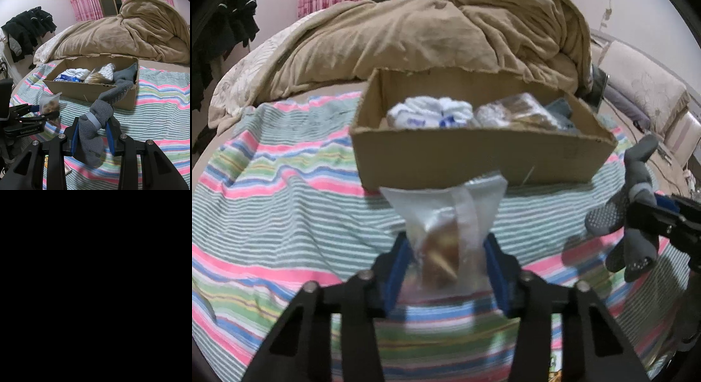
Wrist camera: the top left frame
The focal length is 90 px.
Input: I want the depth gap: how far behind the grey cloth at x=124, y=74 is point x=132, y=35, in centimetres? Round it.
Output: 15cm
Input: What's the camera's distance to the grey sock at x=93, y=131, in centimetres? Round it.
Output: 10cm
Input: Determine the distance from the tan blanket at x=123, y=33 to the grey cloth at x=124, y=74. Answer in centimetres. Round it.
Output: 32cm
Input: depth from camera for the tan blanket at x=123, y=33
Answer in centimetres. Round it.
Output: 37cm
Input: How much is the distance from the packet at x=100, y=74 to point x=132, y=35, in centimetres? Round it.
Output: 34cm
Input: Let me check the distance from point x=40, y=51 to the grey sock at x=93, y=131. Answer in centimetres. Round it.
Output: 92cm
Input: point x=110, y=32 or the packet at x=100, y=74 nearer to camera
Output: the packet at x=100, y=74
Input: So how far is point x=120, y=63 from point x=130, y=71, in centimetres? Round it.
Output: 4cm
